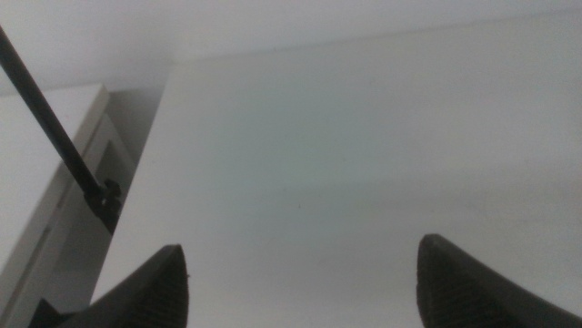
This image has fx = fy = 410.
**Question:** What's the depth to the dark rod seen at [55, 128]?
**Answer:** About 45.9 cm.

**Question:** Quick one: how much further out is the spot at [127, 176] than the spot at [143, 292]?
**Answer:** About 61.0 cm.

**Question:** What is the distance between the camera and the spot at [452, 76]?
**Answer:** About 50.6 cm.

**Question:** Say how far the spot at [356, 136] is from the dark rod seen at [55, 128].
**Answer:** About 33.3 cm.

**Question:** What's the camera depth reading for the spot at [333, 35]?
**Answer:** About 61.9 cm.

**Question:** Could you estimate how far the spot at [366, 227] is from the camera?
**Answer:** About 35.8 cm.

**Question:** If you measured straight from the spot at [395, 306] to the spot at [143, 292] with a ruler, what would you get?
**Answer:** About 25.0 cm.

**Question:** What's the camera depth reading for the spot at [356, 136]?
**Answer:** About 45.0 cm.

